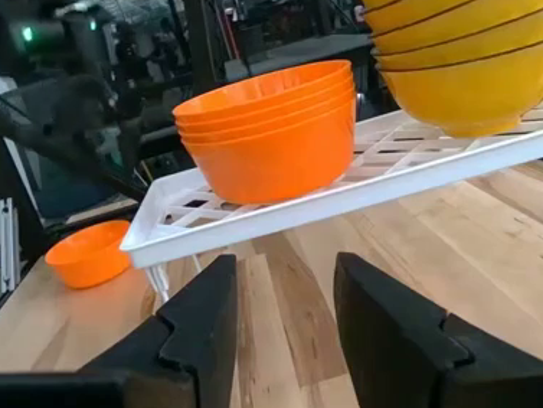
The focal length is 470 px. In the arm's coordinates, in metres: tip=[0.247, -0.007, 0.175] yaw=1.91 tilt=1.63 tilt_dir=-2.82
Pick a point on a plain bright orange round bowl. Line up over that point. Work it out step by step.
Plain bright orange round bowl: pixel (261, 169)
Where the gripper would land: below the image
Offset right in the image ~ -0.004 m
Offset up in the image ~ 0.166 m
Image right, in the arm's axes = (cos(yaw), sin(yaw)) = (cos(1.91), sin(1.91)) = (-0.333, 0.943)
Image up, in the arm's axes = (-sin(yaw), cos(yaw)) = (-0.943, -0.333)
Move = offset right * image right + offset up * image up = -0.004 * (-0.333, 0.943) + 0.166 * (-0.943, -0.333) = (-0.155, -0.059) m
Goal = tip + move = (0.247, -0.007) + (-0.155, -0.059) = (0.092, -0.066) m
Distance to move = sqrt((-0.155)**2 + (-0.059)**2) = 0.166 m
Lined up already (within 0.02 m)? 0.166 >= 0.02, so no
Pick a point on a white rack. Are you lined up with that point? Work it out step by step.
White rack: pixel (376, 179)
Where the gripper would land: below the image
Offset right in the image ~ 0.057 m
Offset up in the image ~ 0.154 m
Image right, in the arm's axes = (cos(yaw), sin(yaw)) = (cos(1.91), sin(1.91)) = (-0.333, 0.943)
Image up, in the arm's axes = (-sin(yaw), cos(yaw)) = (-0.943, -0.333)
Move = offset right * image right + offset up * image up = 0.057 * (-0.333, 0.943) + 0.154 * (-0.943, -0.333) = (-0.164, 0.002) m
Goal = tip + move = (0.247, -0.007) + (-0.164, 0.002) = (0.083, -0.005) m
Distance to move = sqrt((-0.164)**2 + 0.002**2) = 0.164 m
Lined up (within 0.02 m)? 0.164 >= 0.02, so no
